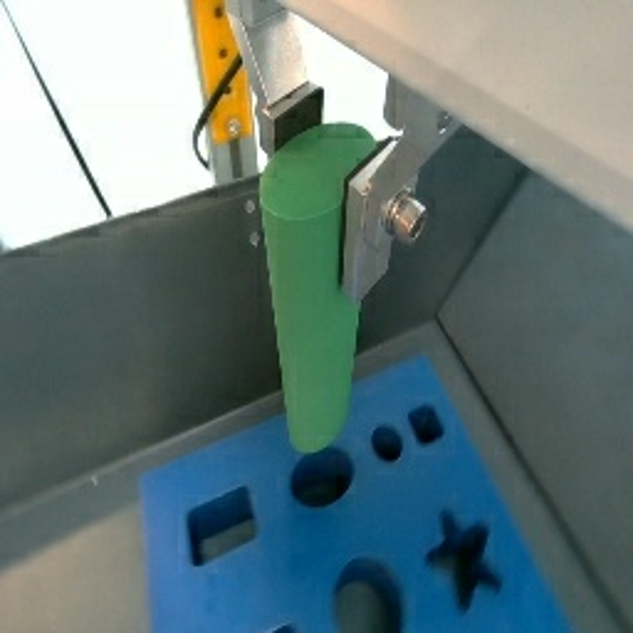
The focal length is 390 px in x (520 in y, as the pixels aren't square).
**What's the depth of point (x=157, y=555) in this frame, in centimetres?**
24.0 centimetres

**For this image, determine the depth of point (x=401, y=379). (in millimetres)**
308 millimetres

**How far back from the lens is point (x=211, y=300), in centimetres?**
29.8 centimetres

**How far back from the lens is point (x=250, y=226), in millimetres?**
287 millimetres

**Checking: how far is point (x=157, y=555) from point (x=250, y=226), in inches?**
7.0 inches

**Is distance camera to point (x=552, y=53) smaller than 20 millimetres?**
No

